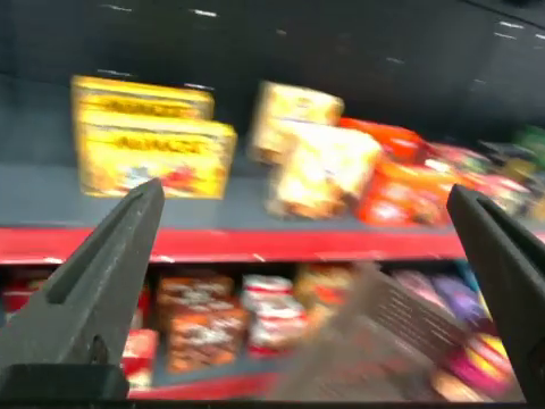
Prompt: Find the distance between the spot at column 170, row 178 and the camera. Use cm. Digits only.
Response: 49.3

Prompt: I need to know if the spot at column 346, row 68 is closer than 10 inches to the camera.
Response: Nope.

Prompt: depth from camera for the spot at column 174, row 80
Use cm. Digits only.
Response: 62.2

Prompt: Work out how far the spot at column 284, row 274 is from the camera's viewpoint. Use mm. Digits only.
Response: 801

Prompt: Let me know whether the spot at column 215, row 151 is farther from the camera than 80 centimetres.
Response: Nope.

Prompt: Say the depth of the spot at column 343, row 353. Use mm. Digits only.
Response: 521

